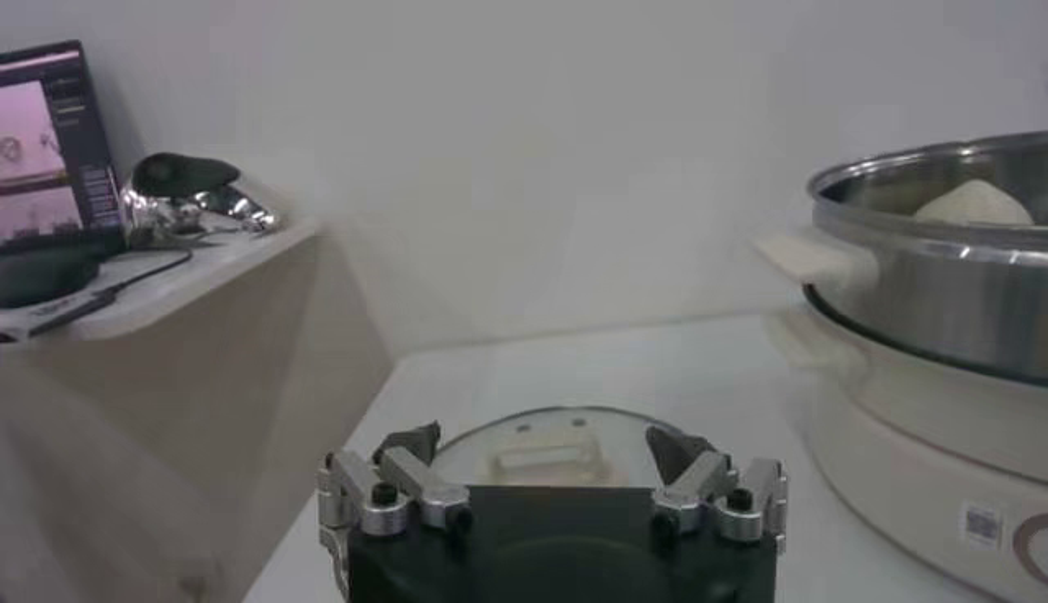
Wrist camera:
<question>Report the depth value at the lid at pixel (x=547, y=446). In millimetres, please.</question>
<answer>416 mm.</answer>
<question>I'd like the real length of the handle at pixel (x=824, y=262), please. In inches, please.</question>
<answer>3.1 in.</answer>
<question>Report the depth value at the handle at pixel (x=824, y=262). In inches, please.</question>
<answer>12.2 in.</answer>
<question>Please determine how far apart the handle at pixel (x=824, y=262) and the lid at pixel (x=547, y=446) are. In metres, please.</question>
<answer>0.231 m.</answer>
